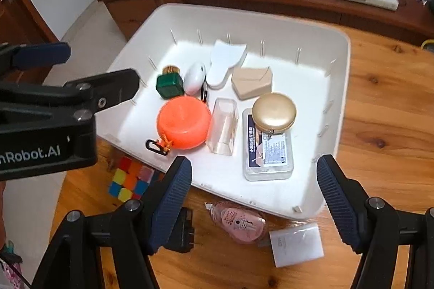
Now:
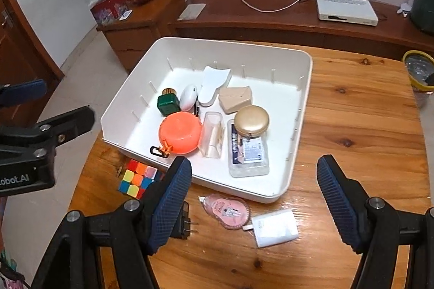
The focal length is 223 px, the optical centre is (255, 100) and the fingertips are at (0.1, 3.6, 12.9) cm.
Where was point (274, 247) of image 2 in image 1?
[293, 266]
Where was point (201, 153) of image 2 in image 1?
[209, 148]
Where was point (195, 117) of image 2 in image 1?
[202, 103]
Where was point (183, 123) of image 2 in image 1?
[187, 111]
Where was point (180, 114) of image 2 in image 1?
[184, 99]
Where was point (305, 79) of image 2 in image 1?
[341, 64]
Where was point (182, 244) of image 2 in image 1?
[184, 257]
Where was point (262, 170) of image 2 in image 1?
[284, 175]
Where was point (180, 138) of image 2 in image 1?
[184, 130]
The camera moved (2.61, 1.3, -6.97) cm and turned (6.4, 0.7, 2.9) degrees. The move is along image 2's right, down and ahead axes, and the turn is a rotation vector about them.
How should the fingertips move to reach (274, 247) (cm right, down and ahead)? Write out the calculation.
Same point in image 1: (293, 266)
Lens distortion: too large to triangulate
Estimated depth: about 25.9 cm
Right of the camera: about 2.6 cm
Down from the camera: about 20.3 cm
Offset = (right, down, depth) - fingertips = (2.6, 20.3, 25.9) - (0.1, 3.6, 12.9) = (2.5, 16.7, 13.0) cm
Is that point where the fingertips would close? no
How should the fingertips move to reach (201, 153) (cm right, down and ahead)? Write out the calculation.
Same point in image 1: (209, 148)
Lens distortion: small
Without the rotation = (209, 148) rotated by (-6.4, -0.7, -2.9) degrees = (208, 177)
Parallax in y = 177 - 153 = 24 px
Pixels from centre = 177 - 100 = 77 px
Depth = (focal length * move down - pixels from centre * move ahead) / parallax = (223 * 1.3 - 77 * (-6.97)) / 24 = (289.9 - (-536.69)) / 24 = 826.59 / 24 = 34.4 cm
Right of the camera: about -8.6 cm
Down from the camera: about 8.5 cm
Offset = (right, down, depth) - fingertips = (-8.6, 8.5, 34.4) - (0.1, 3.6, 12.9) = (-8.7, 4.9, 21.5) cm
Is that point where the fingertips would close? no
